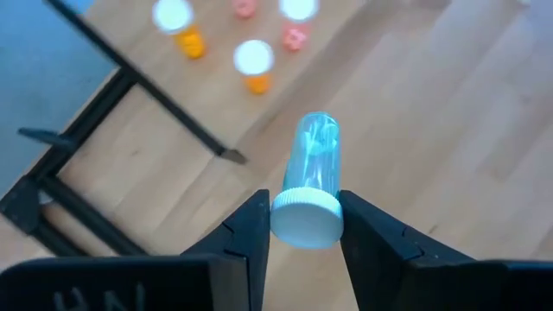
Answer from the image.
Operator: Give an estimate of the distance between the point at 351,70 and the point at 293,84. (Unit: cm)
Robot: 18.6 centimeters
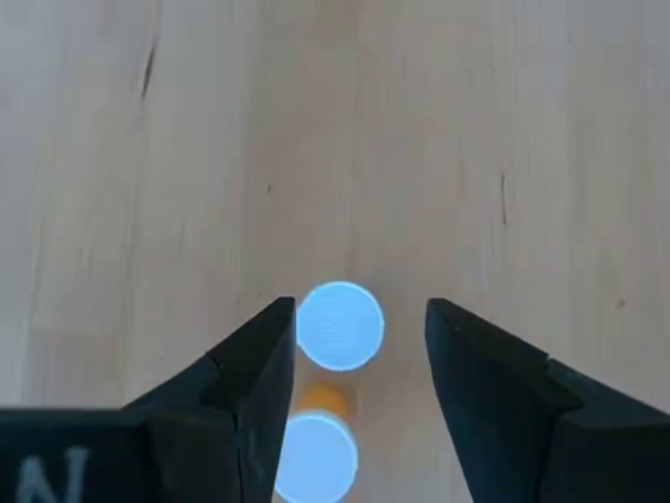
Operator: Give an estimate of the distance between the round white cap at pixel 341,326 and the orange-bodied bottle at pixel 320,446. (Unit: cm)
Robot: 3.4 centimeters
